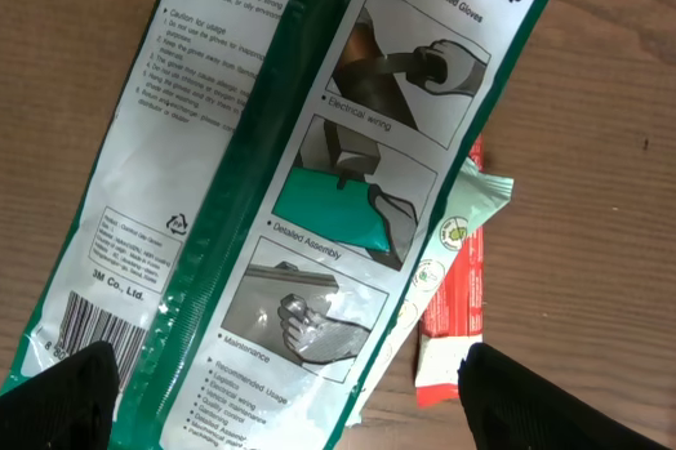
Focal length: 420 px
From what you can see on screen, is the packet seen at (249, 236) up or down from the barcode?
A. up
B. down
A
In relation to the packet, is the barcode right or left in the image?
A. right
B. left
B
